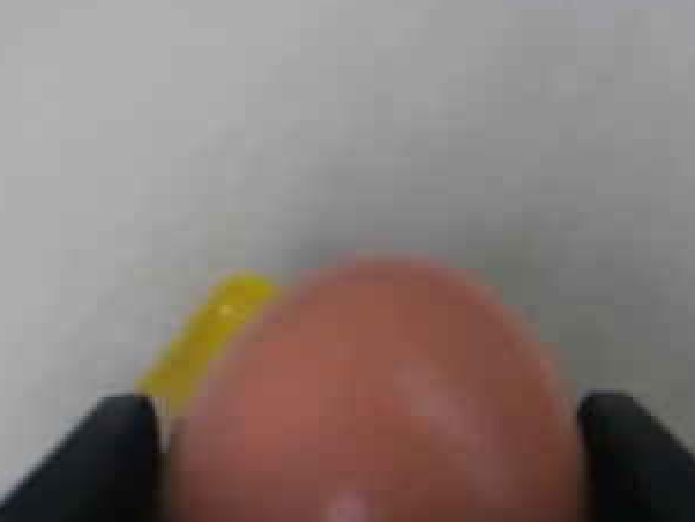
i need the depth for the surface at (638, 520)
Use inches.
Approximately 3.8 inches.
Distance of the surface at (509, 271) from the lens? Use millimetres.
About 238 millimetres.
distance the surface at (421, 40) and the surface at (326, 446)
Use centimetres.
I get 19.1 centimetres.
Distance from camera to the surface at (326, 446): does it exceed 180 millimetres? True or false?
False
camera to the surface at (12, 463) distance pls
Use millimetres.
201 millimetres, roughly.
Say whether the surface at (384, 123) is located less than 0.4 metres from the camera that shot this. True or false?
True
